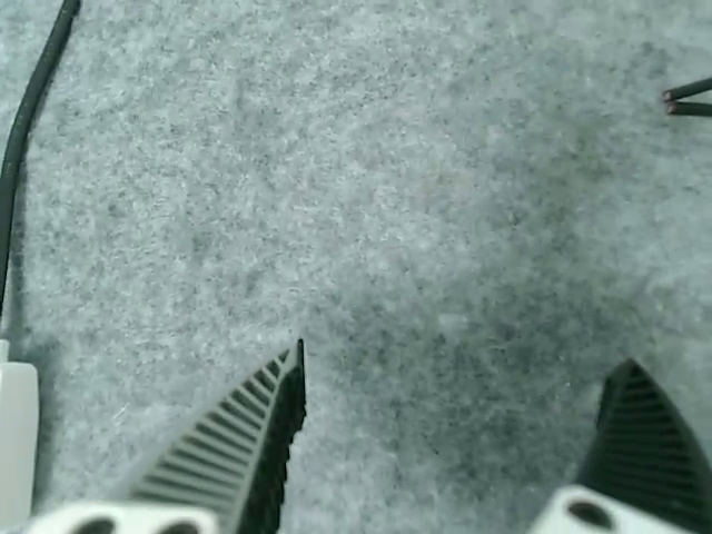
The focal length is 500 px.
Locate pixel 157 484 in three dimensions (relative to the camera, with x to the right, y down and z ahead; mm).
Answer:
(-31, 34, 78)

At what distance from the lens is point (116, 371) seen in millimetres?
162

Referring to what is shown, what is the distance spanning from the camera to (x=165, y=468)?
0.082 metres

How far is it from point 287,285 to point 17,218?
0.329ft

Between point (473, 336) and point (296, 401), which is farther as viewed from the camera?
point (473, 336)

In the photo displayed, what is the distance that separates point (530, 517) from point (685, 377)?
60 mm

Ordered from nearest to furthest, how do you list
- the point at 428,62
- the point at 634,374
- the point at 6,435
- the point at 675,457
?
the point at 675,457, the point at 634,374, the point at 6,435, the point at 428,62

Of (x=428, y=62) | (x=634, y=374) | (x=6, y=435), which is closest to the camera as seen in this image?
(x=634, y=374)

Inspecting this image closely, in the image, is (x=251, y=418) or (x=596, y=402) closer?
(x=251, y=418)

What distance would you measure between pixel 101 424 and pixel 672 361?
17.4 centimetres

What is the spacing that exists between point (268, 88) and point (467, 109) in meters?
0.069

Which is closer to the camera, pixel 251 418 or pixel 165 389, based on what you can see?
pixel 251 418

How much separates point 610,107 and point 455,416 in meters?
0.110

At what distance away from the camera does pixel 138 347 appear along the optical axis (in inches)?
6.42

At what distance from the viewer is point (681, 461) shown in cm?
8.1

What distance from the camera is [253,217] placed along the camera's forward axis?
167mm

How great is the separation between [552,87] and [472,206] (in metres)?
0.049

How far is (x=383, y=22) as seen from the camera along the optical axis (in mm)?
176

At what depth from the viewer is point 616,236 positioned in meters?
0.155

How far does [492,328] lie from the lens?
15.3 centimetres

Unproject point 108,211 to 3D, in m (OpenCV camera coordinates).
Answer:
(-0.084, -0.019, 0.173)

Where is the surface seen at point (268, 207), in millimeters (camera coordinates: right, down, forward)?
(-28, -20, 167)

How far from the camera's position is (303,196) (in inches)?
6.56
